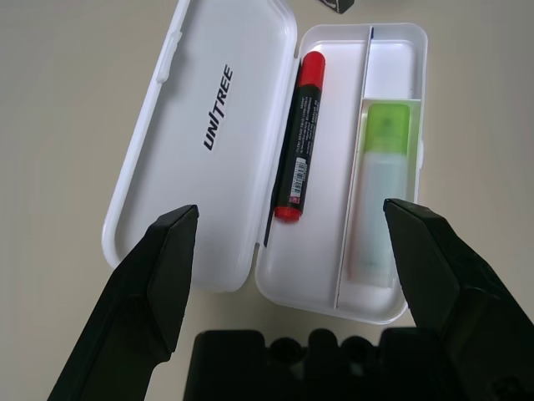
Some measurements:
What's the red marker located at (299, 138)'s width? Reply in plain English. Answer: In reality, the red marker located at (299, 138) is 0.018m wide.
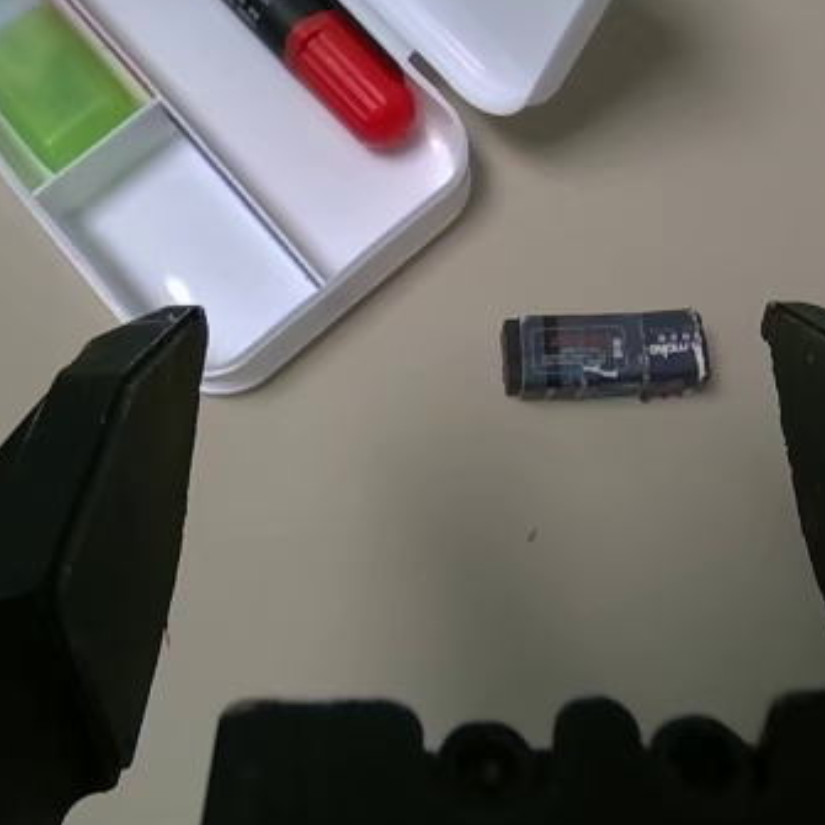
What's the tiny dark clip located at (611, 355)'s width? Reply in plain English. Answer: In reality, the tiny dark clip located at (611, 355) is 0.018m wide.
